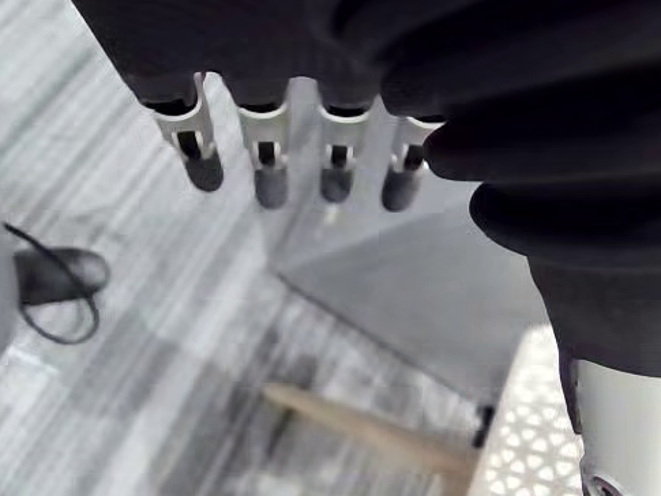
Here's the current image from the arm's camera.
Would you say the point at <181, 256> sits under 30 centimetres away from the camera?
No.
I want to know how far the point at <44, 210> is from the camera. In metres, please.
About 0.517 metres.
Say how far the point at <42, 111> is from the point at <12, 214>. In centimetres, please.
About 14.7 centimetres.
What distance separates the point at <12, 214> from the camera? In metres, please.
About 0.499 metres.
